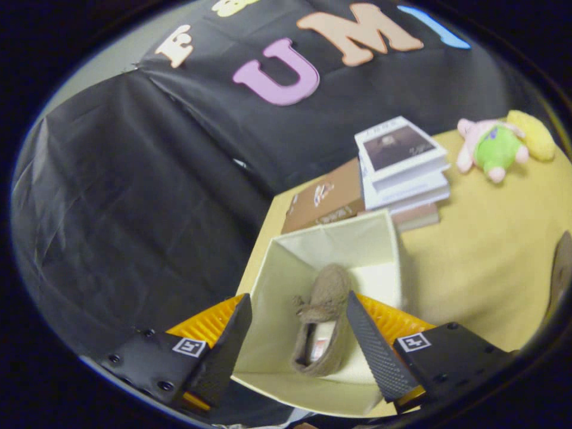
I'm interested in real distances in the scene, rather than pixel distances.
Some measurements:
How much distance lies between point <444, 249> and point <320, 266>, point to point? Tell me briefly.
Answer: My estimate is 24.7 cm.
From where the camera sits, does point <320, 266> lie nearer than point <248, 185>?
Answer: Yes
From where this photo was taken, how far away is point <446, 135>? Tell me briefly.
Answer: Looks like 40.2 cm.
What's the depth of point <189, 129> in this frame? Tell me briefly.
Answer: It's 76.0 cm away.
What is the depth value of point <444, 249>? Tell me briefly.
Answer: The camera is 26.0 cm from point <444, 249>.
